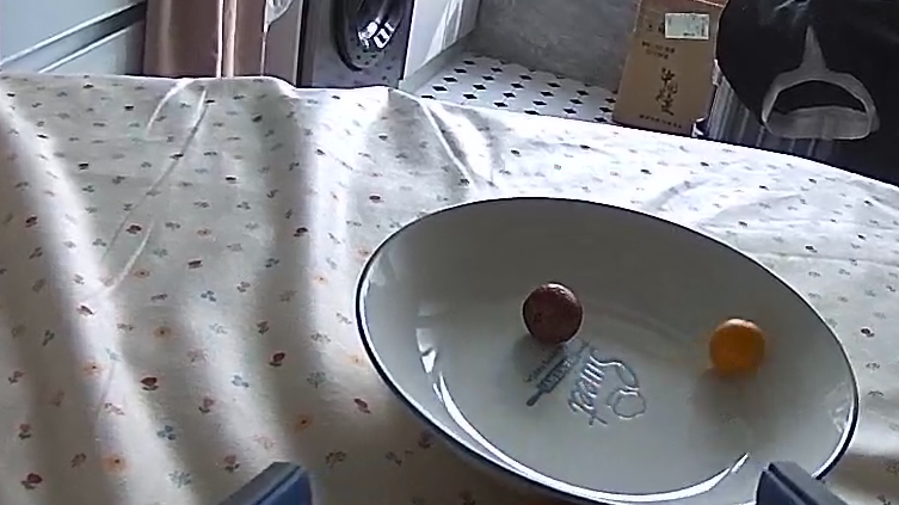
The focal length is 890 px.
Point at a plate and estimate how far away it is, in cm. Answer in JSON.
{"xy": [616, 419], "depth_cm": 35.4}
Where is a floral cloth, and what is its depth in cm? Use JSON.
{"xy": [66, 306], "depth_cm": 32.8}
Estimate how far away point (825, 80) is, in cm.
126.7
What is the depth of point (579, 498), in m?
0.267
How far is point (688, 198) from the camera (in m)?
0.563
